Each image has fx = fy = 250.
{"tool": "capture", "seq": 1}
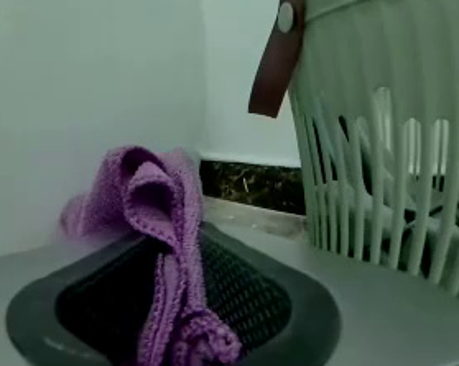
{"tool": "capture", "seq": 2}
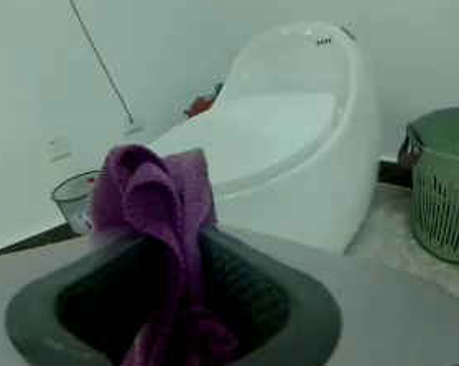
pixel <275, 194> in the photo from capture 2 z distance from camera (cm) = 39
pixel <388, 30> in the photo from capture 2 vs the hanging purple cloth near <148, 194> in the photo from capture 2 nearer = hanging purple cloth near <148, 194> in the photo from capture 2
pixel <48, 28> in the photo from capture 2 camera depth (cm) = 66
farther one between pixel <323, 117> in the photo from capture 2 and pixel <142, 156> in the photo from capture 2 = pixel <323, 117> in the photo from capture 2
